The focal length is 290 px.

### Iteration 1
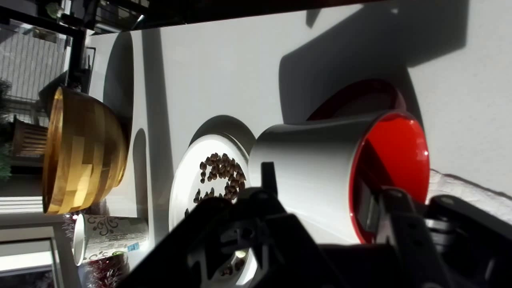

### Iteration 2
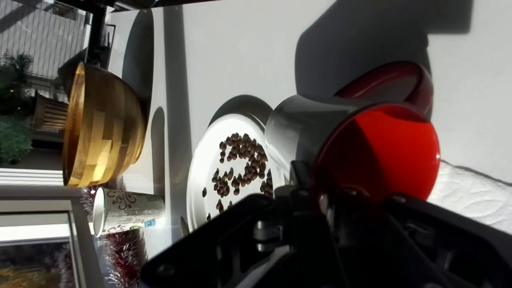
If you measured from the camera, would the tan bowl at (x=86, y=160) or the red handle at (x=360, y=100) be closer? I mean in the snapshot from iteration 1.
The red handle.
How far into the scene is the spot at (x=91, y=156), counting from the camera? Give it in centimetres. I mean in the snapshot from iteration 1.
About 63.1 cm.
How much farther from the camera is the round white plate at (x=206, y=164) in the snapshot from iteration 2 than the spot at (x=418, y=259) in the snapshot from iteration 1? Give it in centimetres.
39.6 cm.
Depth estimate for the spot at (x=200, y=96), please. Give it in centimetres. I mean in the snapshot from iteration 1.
About 47.7 cm.
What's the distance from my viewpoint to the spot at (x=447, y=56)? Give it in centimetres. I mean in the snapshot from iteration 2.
About 21.5 cm.
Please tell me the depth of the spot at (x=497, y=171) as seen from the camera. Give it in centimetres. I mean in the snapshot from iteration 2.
About 18.7 cm.
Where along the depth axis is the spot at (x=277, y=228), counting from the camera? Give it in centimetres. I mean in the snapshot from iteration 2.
About 12.3 cm.
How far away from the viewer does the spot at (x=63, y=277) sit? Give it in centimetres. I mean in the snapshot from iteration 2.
About 122.4 cm.
